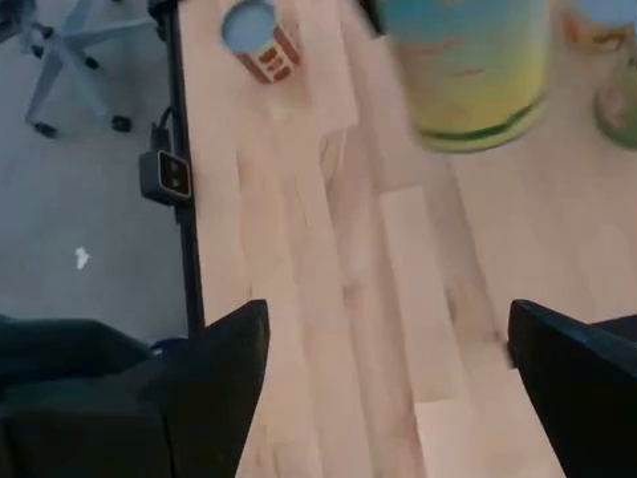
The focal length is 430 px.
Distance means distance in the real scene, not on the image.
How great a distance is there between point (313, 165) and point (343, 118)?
0.056 m

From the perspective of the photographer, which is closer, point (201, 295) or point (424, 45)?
point (424, 45)

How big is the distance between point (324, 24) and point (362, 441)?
420 millimetres

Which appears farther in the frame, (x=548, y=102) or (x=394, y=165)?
(x=394, y=165)

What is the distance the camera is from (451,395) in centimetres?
34.9

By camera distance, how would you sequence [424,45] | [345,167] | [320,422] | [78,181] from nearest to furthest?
[424,45]
[320,422]
[345,167]
[78,181]

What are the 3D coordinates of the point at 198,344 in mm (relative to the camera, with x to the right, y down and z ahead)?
(-22, 19, 81)

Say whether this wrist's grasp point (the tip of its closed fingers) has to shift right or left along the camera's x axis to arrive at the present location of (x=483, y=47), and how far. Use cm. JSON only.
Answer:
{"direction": "right", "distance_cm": 4.4}

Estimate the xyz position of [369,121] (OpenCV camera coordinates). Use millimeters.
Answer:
(51, -116, 425)

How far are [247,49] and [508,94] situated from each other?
31.5cm

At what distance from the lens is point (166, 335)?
1.444m

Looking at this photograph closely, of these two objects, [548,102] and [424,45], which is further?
[548,102]

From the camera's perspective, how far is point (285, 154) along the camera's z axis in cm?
45.1

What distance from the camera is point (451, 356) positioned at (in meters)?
0.355

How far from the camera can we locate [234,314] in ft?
0.322

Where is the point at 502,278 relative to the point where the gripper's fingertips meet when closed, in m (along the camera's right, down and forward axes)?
(0.119, 0.010, 0.206)

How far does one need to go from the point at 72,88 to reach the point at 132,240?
2.441ft

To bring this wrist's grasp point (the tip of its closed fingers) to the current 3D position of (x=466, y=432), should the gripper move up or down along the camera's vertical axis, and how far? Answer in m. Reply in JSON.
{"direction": "down", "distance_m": 0.138}

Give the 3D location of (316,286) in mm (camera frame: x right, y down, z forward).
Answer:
(-1, 45, 410)

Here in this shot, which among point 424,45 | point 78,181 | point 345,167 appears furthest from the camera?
point 78,181

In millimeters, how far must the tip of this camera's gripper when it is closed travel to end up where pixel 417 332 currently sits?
277

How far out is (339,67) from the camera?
450mm

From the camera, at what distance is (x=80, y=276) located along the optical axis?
1614 mm

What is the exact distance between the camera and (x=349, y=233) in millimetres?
409

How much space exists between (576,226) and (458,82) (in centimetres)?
19.3

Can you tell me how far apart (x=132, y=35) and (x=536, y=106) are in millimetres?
1935

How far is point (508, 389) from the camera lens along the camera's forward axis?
0.335m
